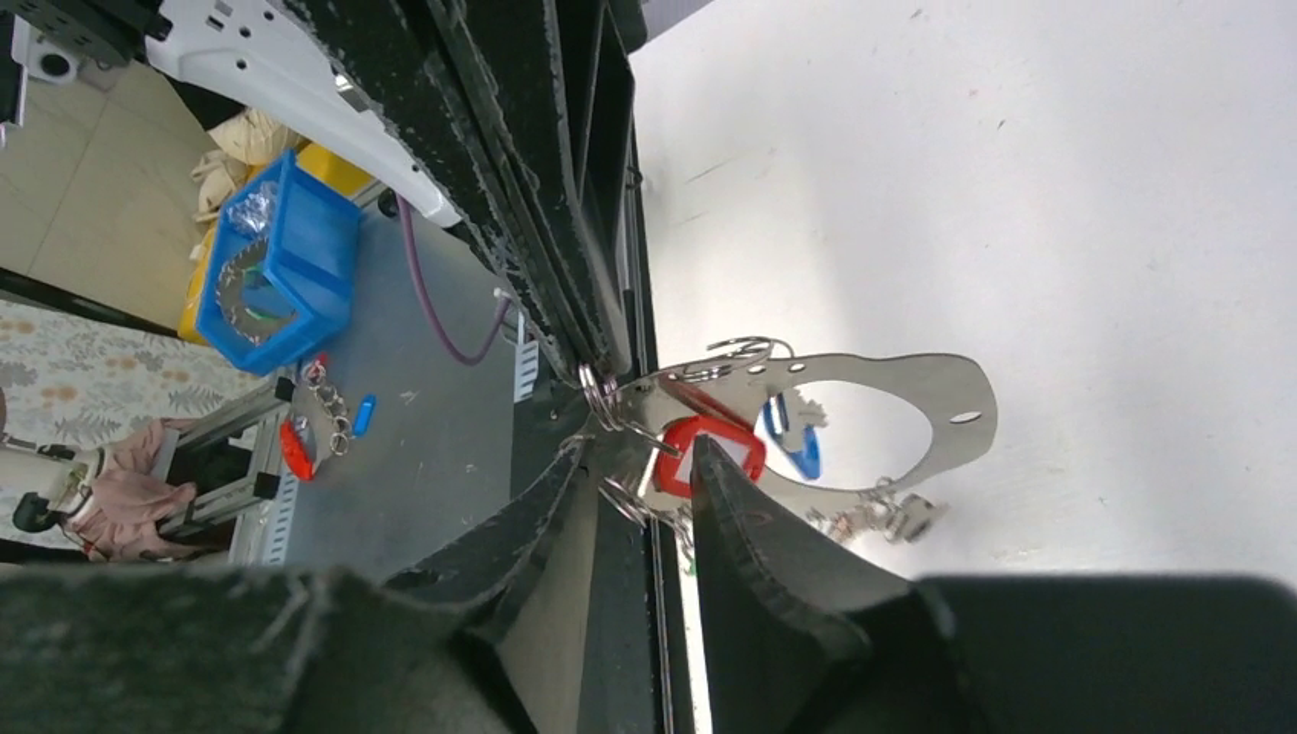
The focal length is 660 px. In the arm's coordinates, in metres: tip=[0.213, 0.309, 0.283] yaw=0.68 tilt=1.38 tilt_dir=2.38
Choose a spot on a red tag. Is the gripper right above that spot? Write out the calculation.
Red tag: pixel (673, 474)
Going straight down, the gripper lands at: (673, 466)
Error right in the picture ≈ -0.004 m
Error up in the picture ≈ 0.000 m
Picture right, in the arm's axes = (cos(yaw), sin(yaw)) = (cos(0.68), sin(0.68)) = (0.778, 0.629)
Picture up, in the arm's axes = (-sin(yaw), cos(yaw)) = (-0.629, 0.778)
Move = error right * picture right + error up * picture up = -0.004 * (0.778, 0.629) + 0.000 * (-0.629, 0.778) = (-0.003, -0.003) m
Goal = tip + move = (0.213, 0.309) + (-0.003, -0.003) = (0.210, 0.306) m
Distance to move = sqrt((-0.003)^2 + (-0.003)^2) = 0.004 m
Lined up (within 0.02 m)? 0.004 < 0.02, so yes
